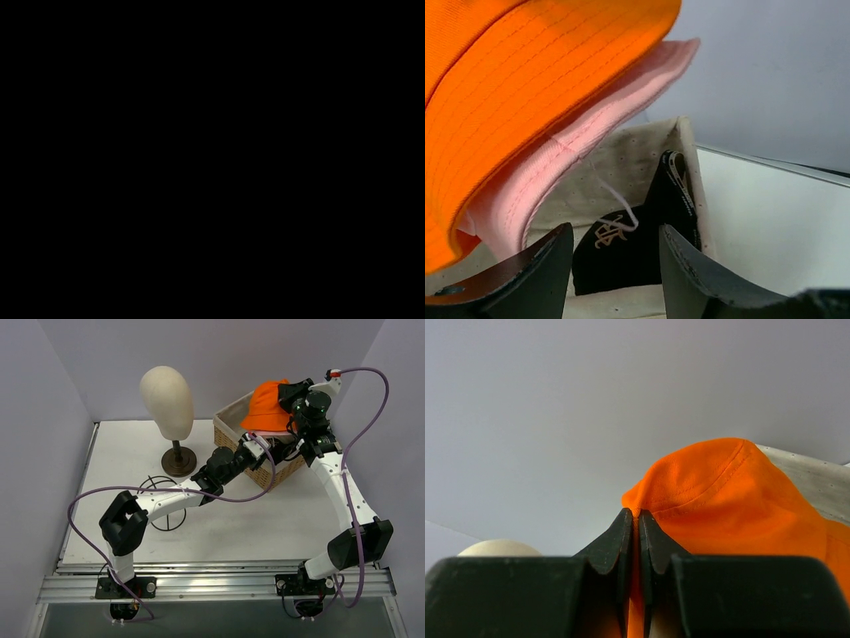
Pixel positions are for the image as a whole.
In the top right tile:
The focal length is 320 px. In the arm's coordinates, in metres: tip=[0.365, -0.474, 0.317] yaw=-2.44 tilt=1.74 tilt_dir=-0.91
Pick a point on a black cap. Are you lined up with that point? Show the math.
Black cap: pixel (621, 259)
Where the gripper would land, going straight down: (616, 230)
Offset right in the image ≈ -0.048 m
Offset up in the image ≈ 0.119 m (as if seen from straight overhead; perspective puts the point's pixel below the landing spot)
Image right, in the arm's axes = (cos(yaw), sin(yaw)) = (cos(-2.44), sin(-2.44)) = (-0.764, -0.645)
Image up, in the arm's axes = (-sin(yaw), cos(yaw)) = (0.645, -0.764)
Move = offset right · image right + offset up · image up = -0.048 · (-0.764, -0.645) + 0.119 · (0.645, -0.764) = (0.113, -0.060) m
Goal = tip + move = (0.365, -0.474) + (0.113, -0.060) = (0.478, -0.534) m
Length of the move = √(0.113² + (-0.060)²) = 0.128 m
Lined up (within 0.02 m)? 0.128 ≥ 0.02, so no
